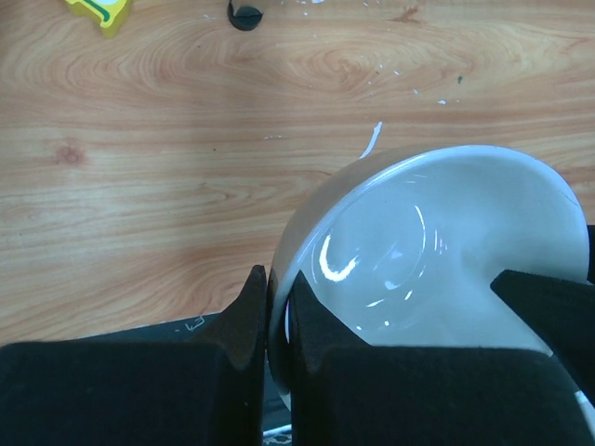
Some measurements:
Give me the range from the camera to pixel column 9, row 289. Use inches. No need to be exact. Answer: Its depth is about 9 in.
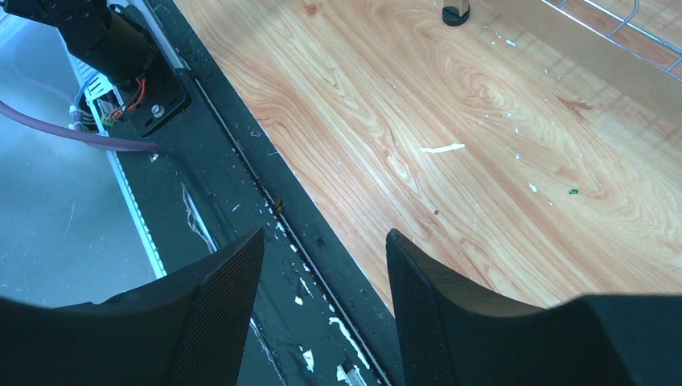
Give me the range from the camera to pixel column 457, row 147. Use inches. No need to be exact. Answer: Its depth is about 11 in.
